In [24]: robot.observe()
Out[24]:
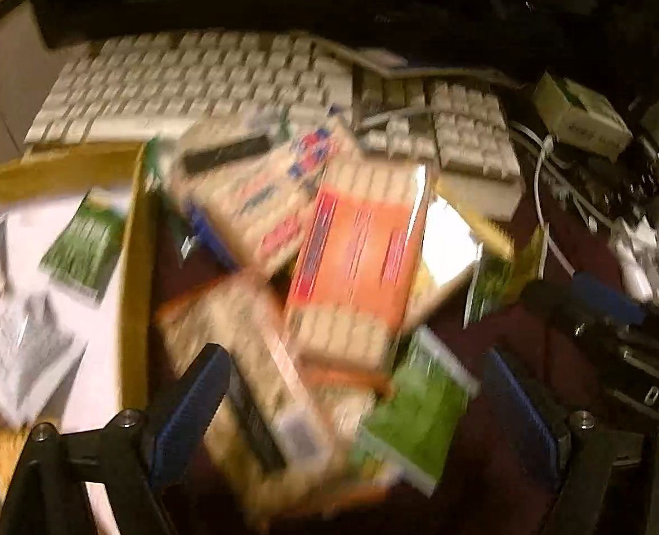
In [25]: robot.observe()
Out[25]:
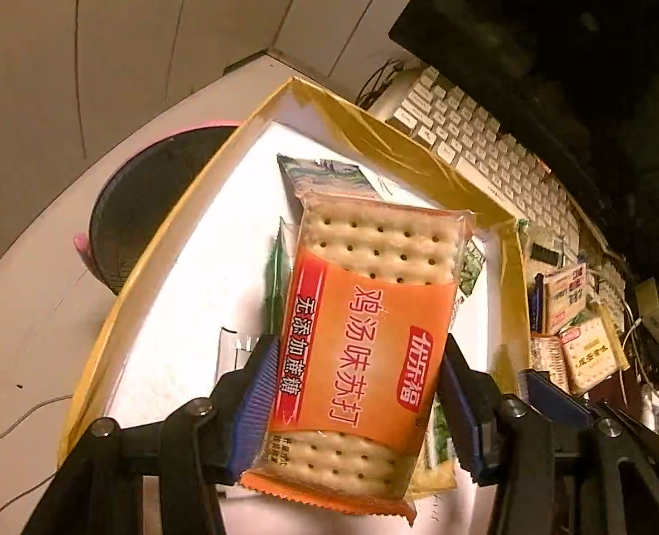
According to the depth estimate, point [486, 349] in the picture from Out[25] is 235 millimeters from the camera.
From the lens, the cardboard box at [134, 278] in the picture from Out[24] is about 149 millimeters away.
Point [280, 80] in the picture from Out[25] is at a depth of 1382 millimeters.
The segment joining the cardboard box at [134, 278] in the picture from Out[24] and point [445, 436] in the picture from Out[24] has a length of 166 millimeters.
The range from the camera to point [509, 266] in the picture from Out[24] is 178 millimeters.
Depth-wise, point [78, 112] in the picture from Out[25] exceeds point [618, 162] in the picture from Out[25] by 347 millimeters.
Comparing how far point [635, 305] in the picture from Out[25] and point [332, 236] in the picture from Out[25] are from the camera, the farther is point [635, 305] in the picture from Out[25].
